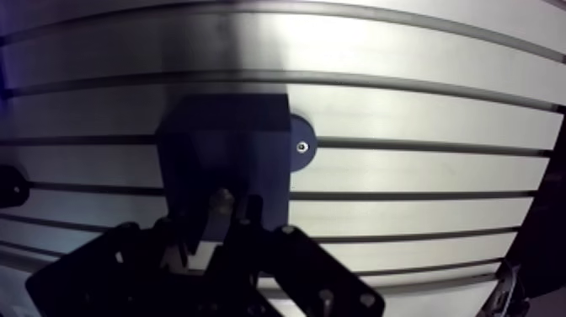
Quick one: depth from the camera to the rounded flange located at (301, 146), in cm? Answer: Estimated at 24.2 cm.
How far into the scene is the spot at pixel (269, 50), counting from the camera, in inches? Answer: The spot at pixel (269, 50) sits about 8.3 in away.
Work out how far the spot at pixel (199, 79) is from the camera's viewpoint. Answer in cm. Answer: Looks like 22.5 cm.
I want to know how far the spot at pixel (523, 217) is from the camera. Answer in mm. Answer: Estimated at 292 mm.
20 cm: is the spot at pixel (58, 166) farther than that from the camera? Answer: Yes
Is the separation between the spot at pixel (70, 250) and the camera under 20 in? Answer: Yes
